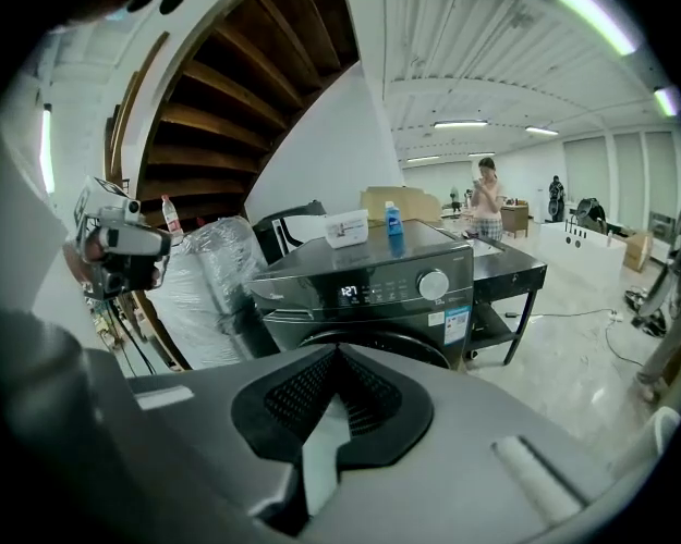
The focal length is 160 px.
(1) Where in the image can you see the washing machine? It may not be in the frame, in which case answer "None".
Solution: 362,318
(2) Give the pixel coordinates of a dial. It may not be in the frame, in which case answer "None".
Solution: 434,283
